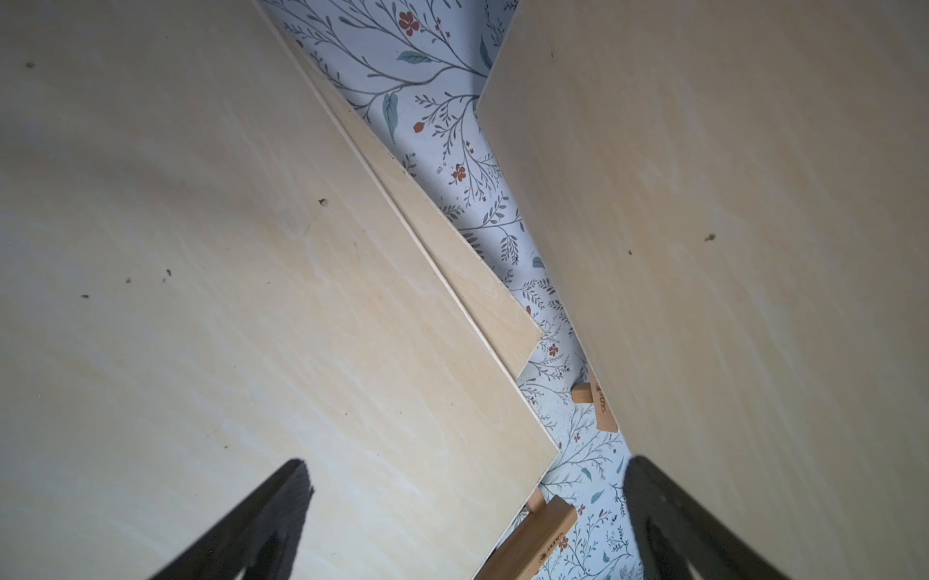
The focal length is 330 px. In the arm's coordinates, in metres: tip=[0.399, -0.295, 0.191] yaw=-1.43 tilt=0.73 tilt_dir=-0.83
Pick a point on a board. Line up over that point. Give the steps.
Board: pixel (708, 137)
Spot straight below the gripper: (345, 369)
Gap right in the picture ≈ 0.110 m
Gap up in the picture ≈ 0.106 m
Picture right, in the arm's axes = (cos(yaw), sin(yaw)) = (cos(-1.43), sin(-1.43)) = (0.140, -0.990)
Picture up, in the arm's axes = (-sin(yaw), cos(yaw)) = (0.990, 0.140)
Move = gap right * picture right + gap up * picture up = 0.110 * (0.140, -0.990) + 0.106 * (0.990, 0.140) = (0.120, -0.094) m
Target = tip + move = (0.399, -0.295) + (0.120, -0.094) = (0.519, -0.389) m
Length of the move = sqrt(0.120^2 + (-0.094)^2) = 0.152 m
Lined up to begin with (within 0.02 m)? 0.152 >= 0.02, so no
